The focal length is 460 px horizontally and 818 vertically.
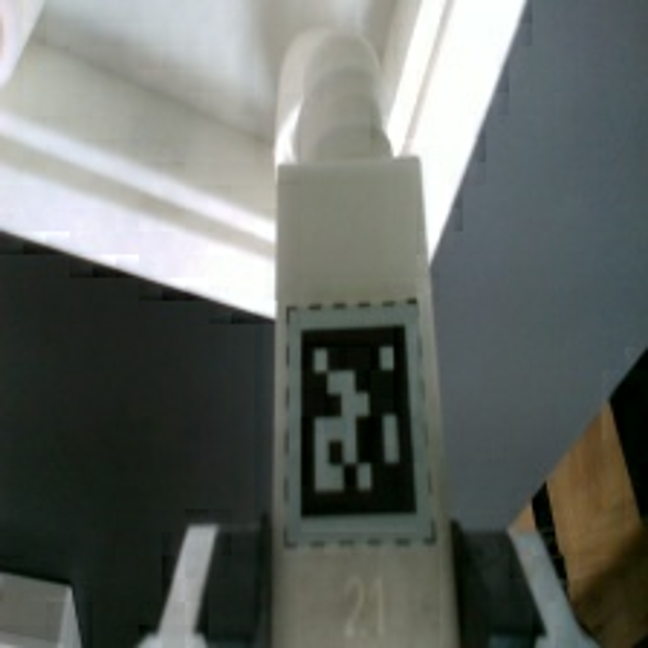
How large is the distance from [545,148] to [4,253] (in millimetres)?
244

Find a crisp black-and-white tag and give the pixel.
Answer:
[354, 420]

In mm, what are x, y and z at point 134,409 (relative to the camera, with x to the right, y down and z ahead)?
(-114, 30, 270)

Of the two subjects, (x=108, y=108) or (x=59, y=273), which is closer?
(x=108, y=108)

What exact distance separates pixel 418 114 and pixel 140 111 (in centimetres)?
9.7

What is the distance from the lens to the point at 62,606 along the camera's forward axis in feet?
1.219

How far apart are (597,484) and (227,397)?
1.929 meters

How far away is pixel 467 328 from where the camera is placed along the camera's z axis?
0.788 feet

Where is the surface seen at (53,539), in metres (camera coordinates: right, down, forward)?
(-0.206, 0.093, 0.344)

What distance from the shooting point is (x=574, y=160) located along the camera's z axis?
19.3cm

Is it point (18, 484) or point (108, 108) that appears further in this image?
point (18, 484)

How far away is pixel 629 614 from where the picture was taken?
2.343 m

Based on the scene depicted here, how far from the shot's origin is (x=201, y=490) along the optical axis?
31.2 centimetres

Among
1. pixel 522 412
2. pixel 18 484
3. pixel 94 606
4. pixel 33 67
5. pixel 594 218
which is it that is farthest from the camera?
pixel 94 606

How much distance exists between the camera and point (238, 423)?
27.7cm

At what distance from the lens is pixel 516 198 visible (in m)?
0.202

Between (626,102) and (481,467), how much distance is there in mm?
159

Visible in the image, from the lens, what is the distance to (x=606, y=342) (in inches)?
9.70
